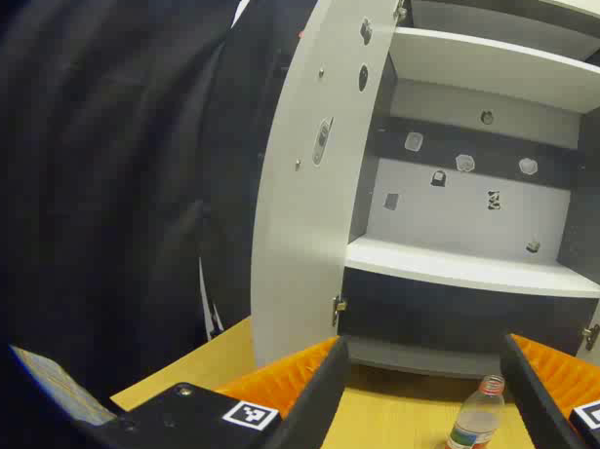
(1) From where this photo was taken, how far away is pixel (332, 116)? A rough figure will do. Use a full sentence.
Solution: Along the camera's viewing axis, pixel (332, 116) is 33 centimetres out.
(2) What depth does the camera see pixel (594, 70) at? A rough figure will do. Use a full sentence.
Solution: The estimated depth of pixel (594, 70) from the camera is 30 centimetres.
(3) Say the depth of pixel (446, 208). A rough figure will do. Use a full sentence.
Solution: The range from the camera to pixel (446, 208) is 69 centimetres.
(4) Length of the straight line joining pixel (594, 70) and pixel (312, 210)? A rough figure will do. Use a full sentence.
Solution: Measured point to point, pixel (594, 70) and pixel (312, 210) are 58 centimetres apart.
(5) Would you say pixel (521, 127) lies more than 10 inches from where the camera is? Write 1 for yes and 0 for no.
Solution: 1
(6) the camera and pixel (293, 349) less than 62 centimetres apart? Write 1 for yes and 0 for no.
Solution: 1
